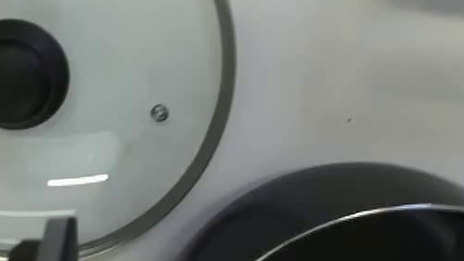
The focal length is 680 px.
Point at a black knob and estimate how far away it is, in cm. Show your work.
Location: (14, 71)
Opposite edges: (13, 19), (13, 129)
Size in the image = 129 - 19 = 110 px
True size ≈ 5.6 cm
Distance = focal length * true size / size in the image = 680 * 5.6 / 110 = 34.6 cm
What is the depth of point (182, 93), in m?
0.409
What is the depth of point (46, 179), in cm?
42.2
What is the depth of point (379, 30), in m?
0.399
